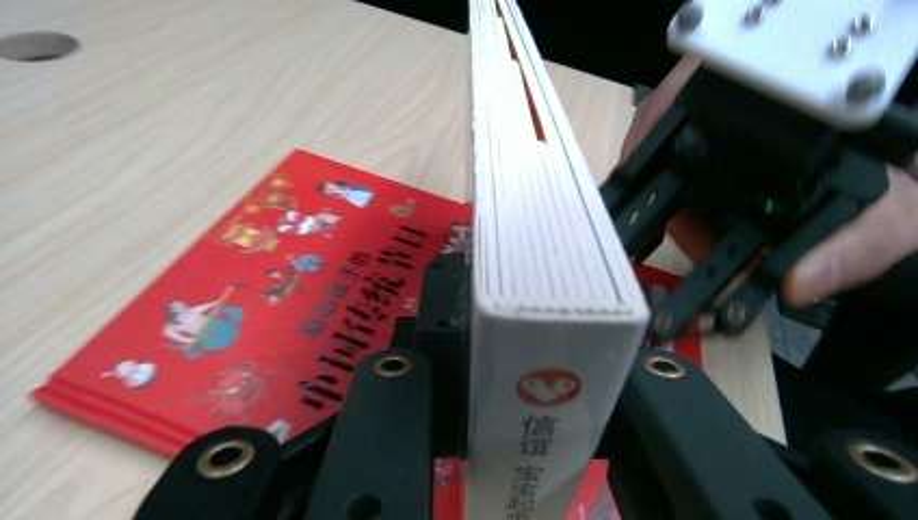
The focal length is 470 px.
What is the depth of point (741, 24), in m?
0.120
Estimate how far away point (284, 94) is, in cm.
34.6
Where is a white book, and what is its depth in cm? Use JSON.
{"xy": [559, 306], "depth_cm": 4.8}
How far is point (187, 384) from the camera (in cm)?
17.4
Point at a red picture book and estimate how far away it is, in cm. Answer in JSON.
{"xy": [234, 347], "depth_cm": 18.7}
